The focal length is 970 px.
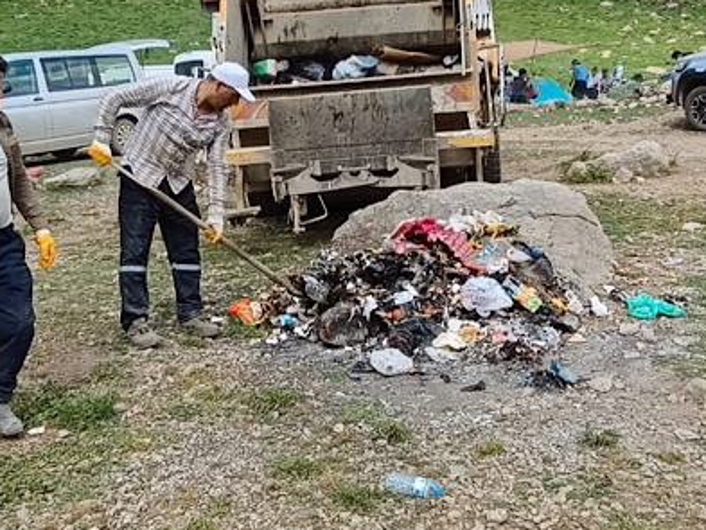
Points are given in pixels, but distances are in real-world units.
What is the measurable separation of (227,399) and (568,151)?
7.76m

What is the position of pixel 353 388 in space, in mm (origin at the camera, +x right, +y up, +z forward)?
(0, -542, 4301)

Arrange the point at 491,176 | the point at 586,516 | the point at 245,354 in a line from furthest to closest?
the point at 491,176 → the point at 245,354 → the point at 586,516

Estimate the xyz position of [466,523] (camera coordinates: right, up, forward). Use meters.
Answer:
(0.36, -0.83, 3.16)

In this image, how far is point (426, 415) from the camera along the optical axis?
397 centimetres

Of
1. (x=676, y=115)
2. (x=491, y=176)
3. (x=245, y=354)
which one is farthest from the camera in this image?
(x=676, y=115)

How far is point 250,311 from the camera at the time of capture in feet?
17.4

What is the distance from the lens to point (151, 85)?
16.8 feet

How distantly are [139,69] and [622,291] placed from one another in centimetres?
1040

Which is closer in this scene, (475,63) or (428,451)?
(428,451)

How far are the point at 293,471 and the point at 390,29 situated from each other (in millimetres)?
4899

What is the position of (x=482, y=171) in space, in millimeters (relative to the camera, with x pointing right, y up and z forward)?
(983, 711, 7393)

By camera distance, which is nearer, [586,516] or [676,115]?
[586,516]

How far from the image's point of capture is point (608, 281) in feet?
18.0

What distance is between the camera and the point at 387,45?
7717 millimetres

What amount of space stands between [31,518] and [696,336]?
3080 millimetres

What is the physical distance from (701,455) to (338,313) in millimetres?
1938

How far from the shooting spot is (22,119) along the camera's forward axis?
1261 cm

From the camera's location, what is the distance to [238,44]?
7.30 m

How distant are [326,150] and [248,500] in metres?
3.77

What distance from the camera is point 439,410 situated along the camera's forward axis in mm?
4017

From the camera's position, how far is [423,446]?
3695 millimetres

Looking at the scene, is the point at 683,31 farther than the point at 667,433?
Yes
